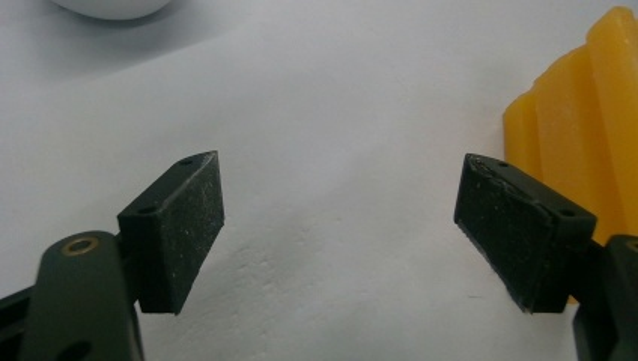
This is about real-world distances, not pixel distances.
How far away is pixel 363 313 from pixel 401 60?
0.149 metres

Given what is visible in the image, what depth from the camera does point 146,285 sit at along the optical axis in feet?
0.243

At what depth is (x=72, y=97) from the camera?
0.520 feet

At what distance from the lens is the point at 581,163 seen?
124 millimetres

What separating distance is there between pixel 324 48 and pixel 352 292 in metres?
0.140

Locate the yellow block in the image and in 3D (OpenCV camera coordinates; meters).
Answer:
(578, 128), at (0.105, -0.021, 0.131)

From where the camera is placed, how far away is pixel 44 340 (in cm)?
4.9

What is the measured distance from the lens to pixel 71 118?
0.504ft

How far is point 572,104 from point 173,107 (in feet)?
0.598

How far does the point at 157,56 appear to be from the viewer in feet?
0.579

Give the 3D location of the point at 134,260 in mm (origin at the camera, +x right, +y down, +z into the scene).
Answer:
(-41, 18, 72)

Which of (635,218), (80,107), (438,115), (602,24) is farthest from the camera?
(438,115)

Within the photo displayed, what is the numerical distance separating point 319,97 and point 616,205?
13.3 cm

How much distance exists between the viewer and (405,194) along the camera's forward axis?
0.159 metres

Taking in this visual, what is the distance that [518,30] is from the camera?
0.230 metres

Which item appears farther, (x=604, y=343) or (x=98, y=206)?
(x=98, y=206)

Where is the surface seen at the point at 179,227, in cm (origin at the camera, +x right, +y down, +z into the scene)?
(-3.4, 1.1, 7.9)
